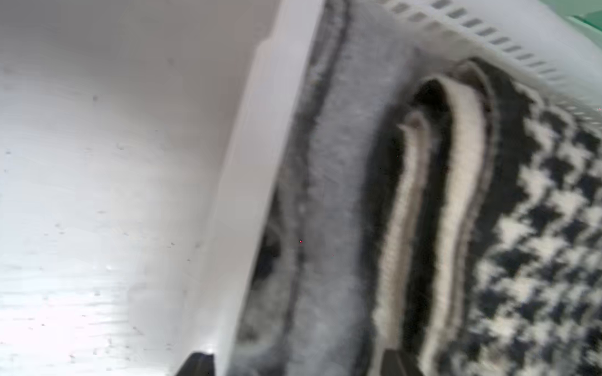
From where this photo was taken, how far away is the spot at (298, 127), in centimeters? Roughly 13.0 cm
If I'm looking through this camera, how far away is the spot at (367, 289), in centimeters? Roughly 15.6 cm
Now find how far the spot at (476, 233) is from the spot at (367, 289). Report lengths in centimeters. Roughly 4.7 cm
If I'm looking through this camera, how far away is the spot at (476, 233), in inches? Roughly 5.6 in
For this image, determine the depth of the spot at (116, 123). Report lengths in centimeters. Roughly 18.6 cm
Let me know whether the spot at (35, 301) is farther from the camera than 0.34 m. No
